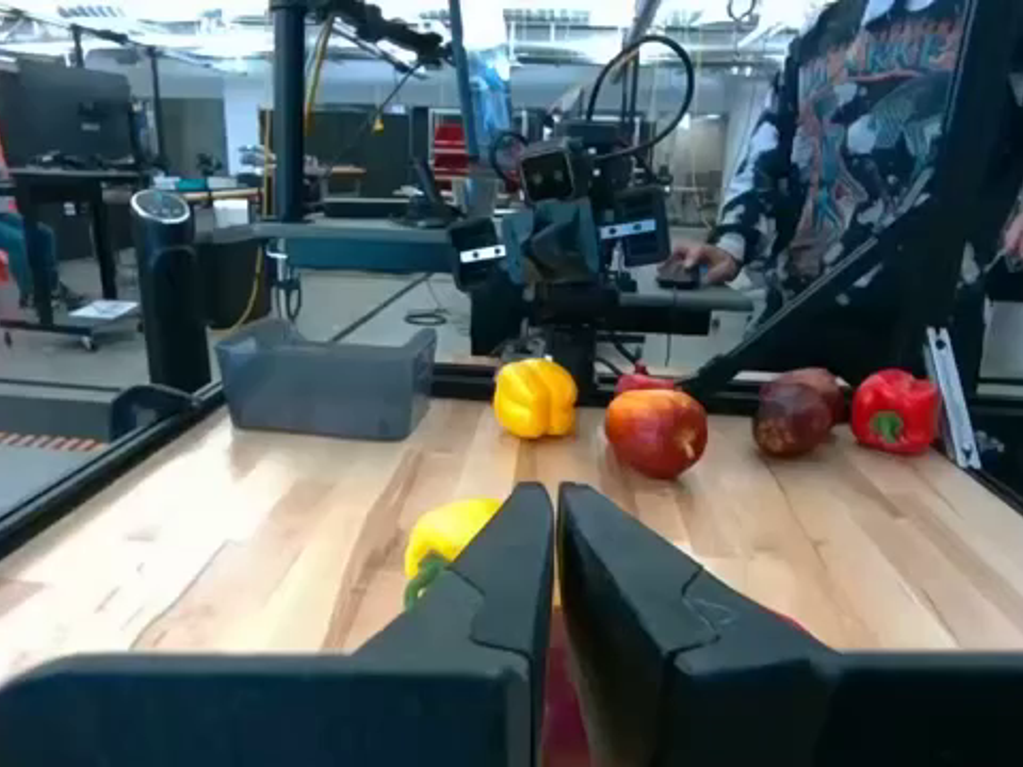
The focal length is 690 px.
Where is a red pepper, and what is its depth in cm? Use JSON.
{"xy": [896, 405], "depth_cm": 63.5}
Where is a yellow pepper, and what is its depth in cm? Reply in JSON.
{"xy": [536, 386], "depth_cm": 64.6}
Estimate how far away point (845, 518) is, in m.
0.53
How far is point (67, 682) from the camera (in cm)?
3.4
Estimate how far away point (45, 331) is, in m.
4.01
